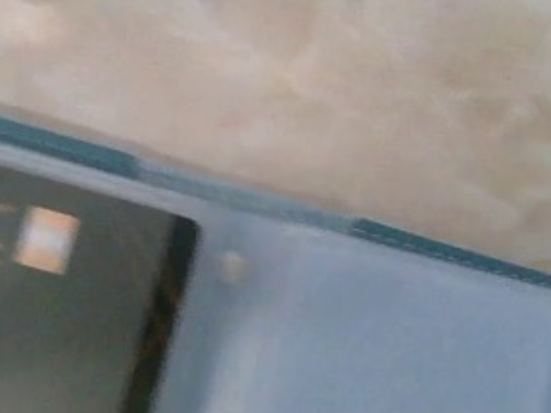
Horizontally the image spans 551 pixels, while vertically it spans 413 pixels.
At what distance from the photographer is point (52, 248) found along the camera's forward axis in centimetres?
13.5

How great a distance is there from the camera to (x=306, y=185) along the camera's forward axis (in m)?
0.15

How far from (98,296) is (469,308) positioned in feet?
0.23

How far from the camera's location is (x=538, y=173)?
0.518 ft

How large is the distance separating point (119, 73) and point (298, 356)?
6.7cm

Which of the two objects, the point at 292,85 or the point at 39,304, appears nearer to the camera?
the point at 39,304

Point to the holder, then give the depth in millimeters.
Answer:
(419, 383), 147 millimeters

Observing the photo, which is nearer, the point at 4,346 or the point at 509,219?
the point at 4,346

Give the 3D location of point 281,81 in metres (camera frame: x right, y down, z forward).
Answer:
(0.001, -0.025, 0.156)

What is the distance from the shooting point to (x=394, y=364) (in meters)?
0.15

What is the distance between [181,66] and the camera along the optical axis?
15.4 cm

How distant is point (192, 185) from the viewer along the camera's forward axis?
15.1 centimetres

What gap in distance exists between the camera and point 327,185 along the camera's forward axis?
0.15 m

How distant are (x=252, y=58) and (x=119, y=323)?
0.06m

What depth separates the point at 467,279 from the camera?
0.15m

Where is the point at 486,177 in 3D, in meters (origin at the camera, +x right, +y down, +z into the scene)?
(0.042, -0.006, 0.157)

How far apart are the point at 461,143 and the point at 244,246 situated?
0.05m
